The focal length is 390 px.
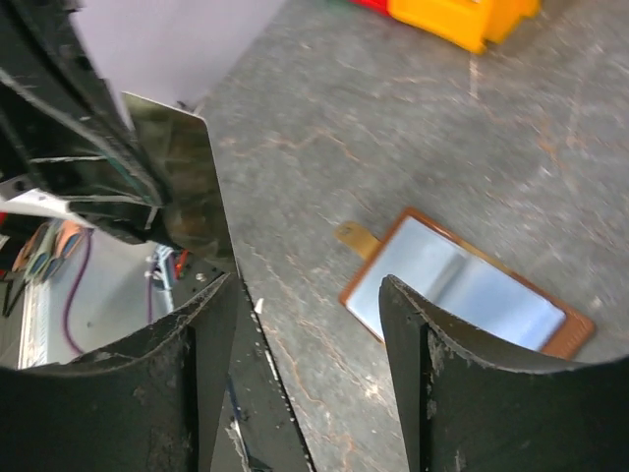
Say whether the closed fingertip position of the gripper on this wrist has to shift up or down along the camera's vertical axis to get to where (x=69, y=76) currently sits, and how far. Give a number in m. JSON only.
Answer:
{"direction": "up", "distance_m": 0.096}

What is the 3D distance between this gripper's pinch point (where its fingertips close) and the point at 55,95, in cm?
14.9

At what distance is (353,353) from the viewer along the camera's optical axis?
32.6cm

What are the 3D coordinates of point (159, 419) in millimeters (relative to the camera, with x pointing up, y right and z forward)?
(-34, -28, 71)

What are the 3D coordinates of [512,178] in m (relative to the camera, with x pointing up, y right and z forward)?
(0.045, 0.151, 0.290)

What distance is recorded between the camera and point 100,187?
210 millimetres

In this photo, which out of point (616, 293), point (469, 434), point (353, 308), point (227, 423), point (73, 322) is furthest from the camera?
point (73, 322)

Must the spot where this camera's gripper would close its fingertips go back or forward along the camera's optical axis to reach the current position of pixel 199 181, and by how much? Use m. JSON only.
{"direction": "forward", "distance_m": 0.031}

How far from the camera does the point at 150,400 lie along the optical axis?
67mm

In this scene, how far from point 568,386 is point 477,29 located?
0.334 m

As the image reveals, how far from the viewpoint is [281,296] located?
0.396m

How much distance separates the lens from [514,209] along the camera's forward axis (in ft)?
0.925

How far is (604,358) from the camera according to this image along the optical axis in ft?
0.734

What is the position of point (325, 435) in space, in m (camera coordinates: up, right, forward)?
(-0.163, 0.011, 0.317)

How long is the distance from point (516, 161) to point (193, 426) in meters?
0.291

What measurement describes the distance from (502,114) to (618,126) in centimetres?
7.9

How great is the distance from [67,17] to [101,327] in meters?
0.529

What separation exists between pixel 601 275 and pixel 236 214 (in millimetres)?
378

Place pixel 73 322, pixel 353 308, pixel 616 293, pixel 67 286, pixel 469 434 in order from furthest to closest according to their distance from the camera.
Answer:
pixel 67 286
pixel 73 322
pixel 353 308
pixel 616 293
pixel 469 434

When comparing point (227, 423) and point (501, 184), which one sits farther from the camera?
point (227, 423)

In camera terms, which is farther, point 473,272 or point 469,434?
point 473,272

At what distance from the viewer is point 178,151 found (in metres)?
0.175

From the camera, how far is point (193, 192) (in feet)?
0.608

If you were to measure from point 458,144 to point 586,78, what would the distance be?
9.8 centimetres

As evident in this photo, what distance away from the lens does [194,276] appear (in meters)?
0.487

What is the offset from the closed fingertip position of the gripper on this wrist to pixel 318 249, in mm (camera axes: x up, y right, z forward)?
(6, 8, 236)

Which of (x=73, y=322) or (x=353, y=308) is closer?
(x=353, y=308)
